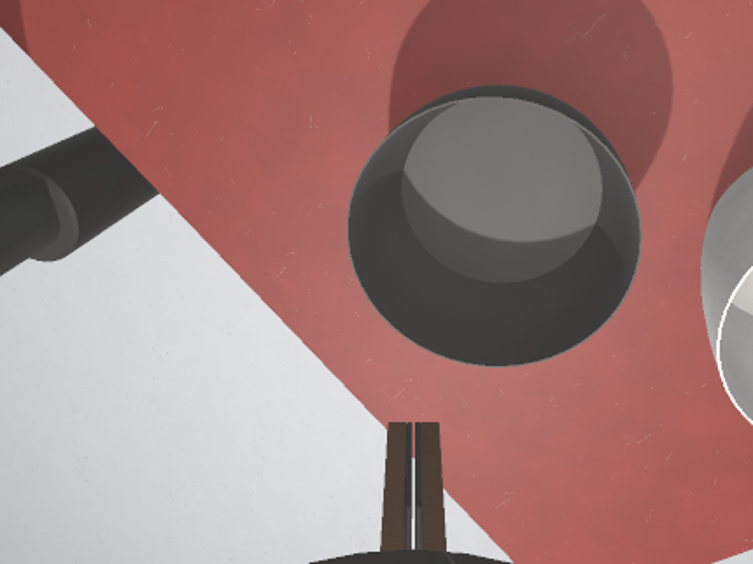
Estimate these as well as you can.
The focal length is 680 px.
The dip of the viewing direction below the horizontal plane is 59°.
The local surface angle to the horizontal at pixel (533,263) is 0°.
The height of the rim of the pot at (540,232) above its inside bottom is 3.6 inches.
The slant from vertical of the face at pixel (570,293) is 14°.
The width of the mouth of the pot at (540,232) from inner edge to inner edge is 7.1 inches.
